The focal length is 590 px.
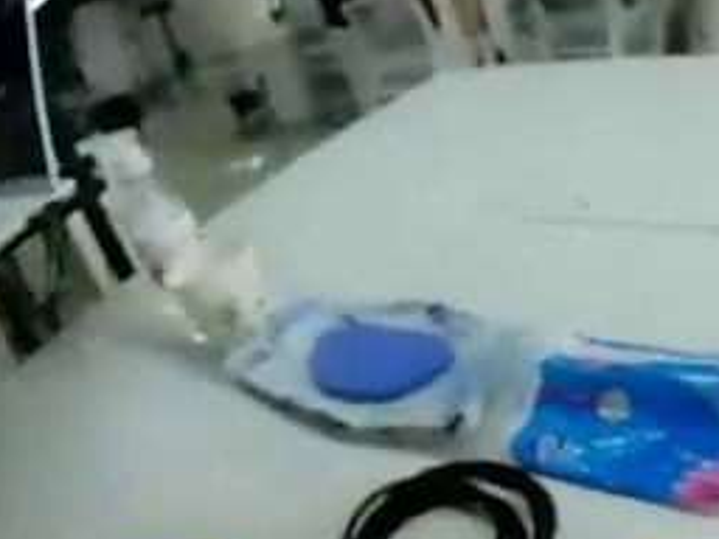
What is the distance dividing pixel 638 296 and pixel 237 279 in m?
0.299

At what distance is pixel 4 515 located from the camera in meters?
0.382

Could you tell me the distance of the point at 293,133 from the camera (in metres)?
3.883

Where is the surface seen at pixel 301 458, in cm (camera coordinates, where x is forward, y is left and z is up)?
(35.5, 3.7, -11.7)

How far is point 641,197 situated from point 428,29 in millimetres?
2253

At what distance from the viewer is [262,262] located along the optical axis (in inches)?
24.89

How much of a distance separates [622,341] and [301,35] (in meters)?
3.692

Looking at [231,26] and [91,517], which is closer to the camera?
[91,517]

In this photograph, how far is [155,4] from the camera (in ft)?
14.071

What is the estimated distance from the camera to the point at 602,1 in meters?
2.305

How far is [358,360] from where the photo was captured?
406 mm

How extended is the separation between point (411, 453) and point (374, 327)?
0.127 metres

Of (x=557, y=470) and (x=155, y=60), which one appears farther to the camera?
(x=155, y=60)

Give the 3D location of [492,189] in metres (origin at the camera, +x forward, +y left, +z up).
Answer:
(0.616, -0.141, 0.085)

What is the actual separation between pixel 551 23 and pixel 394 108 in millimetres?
1896

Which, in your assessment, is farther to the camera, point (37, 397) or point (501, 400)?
point (37, 397)

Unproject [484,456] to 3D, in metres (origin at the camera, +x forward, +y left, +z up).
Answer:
(0.312, -0.068, -0.104)

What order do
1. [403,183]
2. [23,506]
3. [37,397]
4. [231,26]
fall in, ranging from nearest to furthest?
[23,506] → [37,397] → [403,183] → [231,26]

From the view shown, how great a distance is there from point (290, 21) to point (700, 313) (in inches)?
165.71

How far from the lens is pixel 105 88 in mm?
4370

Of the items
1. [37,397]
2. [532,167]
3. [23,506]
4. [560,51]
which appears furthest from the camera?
[560,51]

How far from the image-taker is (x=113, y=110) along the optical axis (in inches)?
174.81

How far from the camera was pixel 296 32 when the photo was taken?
3.741 metres
